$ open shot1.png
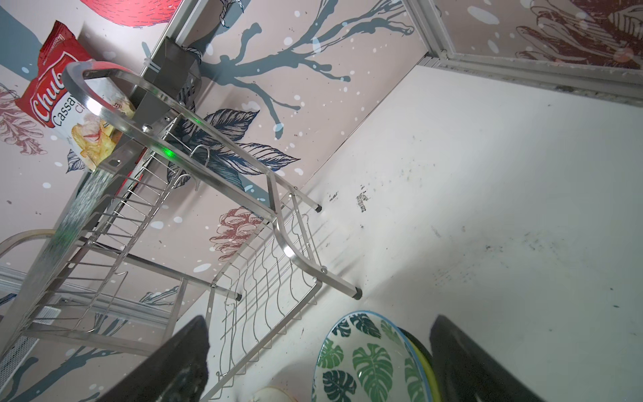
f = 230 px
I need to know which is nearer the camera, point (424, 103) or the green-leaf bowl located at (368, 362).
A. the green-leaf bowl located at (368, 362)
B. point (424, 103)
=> A
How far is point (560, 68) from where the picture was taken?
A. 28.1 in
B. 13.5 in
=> B
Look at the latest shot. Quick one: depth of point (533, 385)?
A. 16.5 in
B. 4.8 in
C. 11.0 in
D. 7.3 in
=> D
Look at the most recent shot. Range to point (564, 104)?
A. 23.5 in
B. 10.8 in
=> B
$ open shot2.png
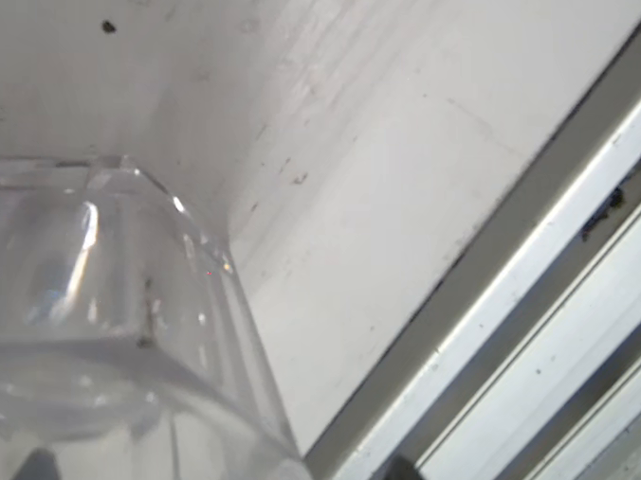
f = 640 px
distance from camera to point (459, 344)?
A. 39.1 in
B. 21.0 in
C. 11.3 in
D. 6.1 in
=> D
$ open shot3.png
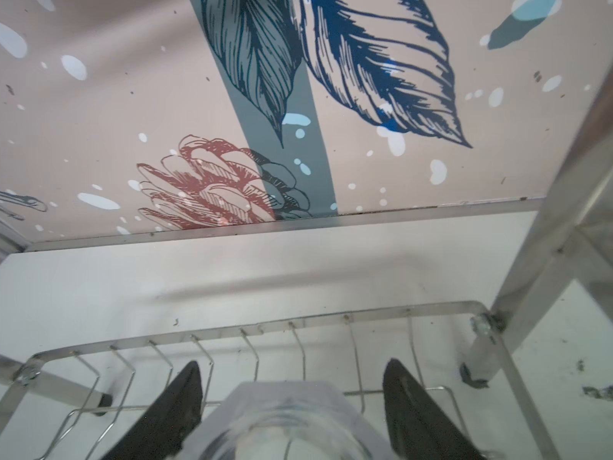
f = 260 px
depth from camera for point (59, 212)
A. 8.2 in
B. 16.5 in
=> B
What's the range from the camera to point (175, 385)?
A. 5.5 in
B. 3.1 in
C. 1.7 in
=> B
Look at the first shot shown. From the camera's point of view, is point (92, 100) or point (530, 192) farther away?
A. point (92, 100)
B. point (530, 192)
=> B
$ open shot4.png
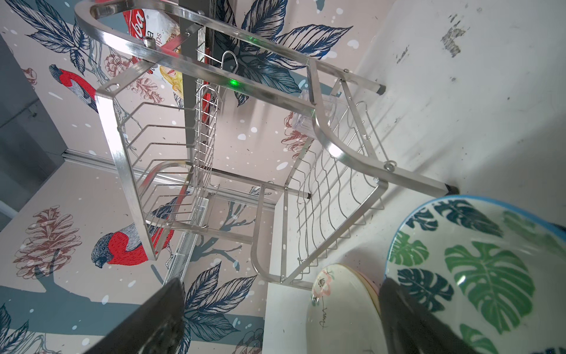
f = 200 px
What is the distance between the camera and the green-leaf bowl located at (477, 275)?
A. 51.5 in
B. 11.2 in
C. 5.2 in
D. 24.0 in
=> C
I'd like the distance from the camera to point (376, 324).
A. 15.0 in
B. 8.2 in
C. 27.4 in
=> B
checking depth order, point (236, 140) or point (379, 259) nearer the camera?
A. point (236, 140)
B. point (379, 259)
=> B
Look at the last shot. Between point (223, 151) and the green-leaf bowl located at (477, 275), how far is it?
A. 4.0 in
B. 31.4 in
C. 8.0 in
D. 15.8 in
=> B
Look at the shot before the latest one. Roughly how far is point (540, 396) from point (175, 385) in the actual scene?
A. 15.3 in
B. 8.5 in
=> B
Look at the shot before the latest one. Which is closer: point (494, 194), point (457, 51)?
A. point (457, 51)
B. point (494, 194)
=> A
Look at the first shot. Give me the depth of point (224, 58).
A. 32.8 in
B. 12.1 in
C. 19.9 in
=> C
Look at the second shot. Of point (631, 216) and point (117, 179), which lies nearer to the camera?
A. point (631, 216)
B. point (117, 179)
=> B
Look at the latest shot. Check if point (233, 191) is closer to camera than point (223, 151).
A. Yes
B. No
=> B
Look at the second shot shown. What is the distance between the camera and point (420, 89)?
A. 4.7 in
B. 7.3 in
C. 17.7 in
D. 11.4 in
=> A
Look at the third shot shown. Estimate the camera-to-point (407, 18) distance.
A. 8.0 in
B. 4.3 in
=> A
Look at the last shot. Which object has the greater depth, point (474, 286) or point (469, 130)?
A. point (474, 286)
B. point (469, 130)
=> B
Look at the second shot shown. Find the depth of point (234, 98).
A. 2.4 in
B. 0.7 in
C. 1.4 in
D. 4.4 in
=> D
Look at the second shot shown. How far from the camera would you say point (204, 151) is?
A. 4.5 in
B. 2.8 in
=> A
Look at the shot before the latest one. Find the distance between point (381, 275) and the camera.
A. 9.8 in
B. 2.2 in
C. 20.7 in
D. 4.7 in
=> A
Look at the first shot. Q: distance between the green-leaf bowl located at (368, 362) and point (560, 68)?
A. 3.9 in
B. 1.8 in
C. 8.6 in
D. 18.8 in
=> D
